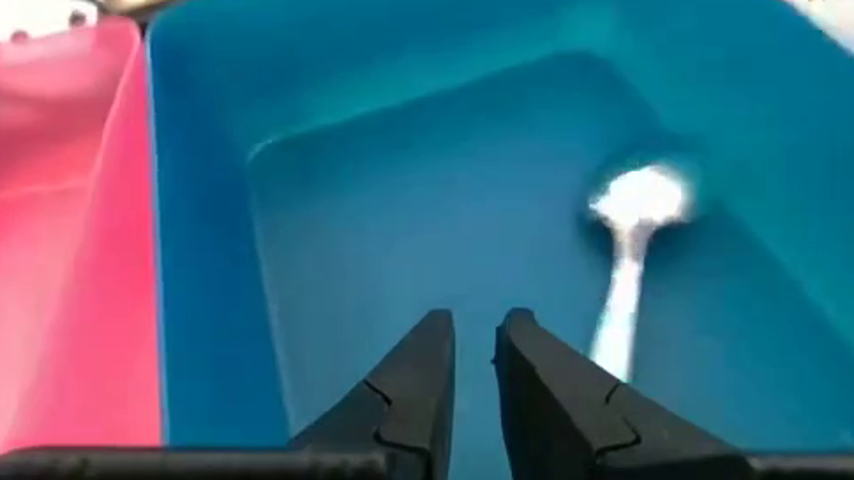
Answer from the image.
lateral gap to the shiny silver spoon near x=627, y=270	5.9 cm right
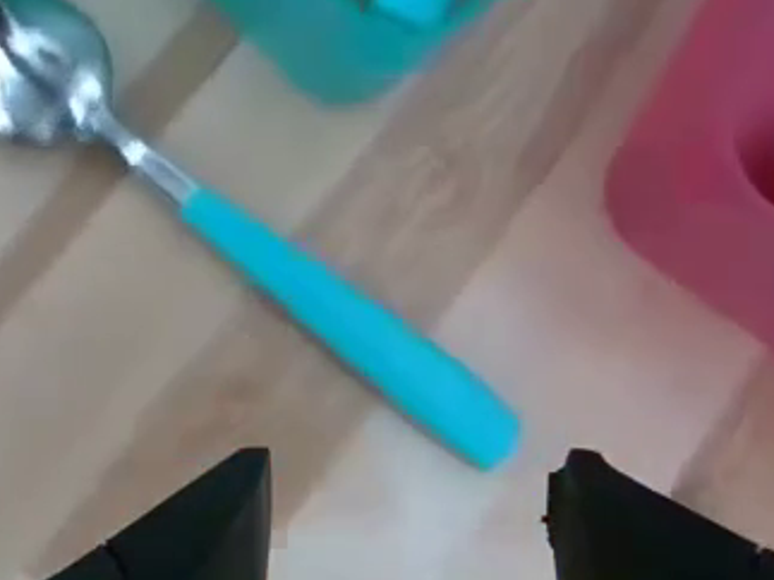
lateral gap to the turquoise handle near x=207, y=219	4.3 cm left
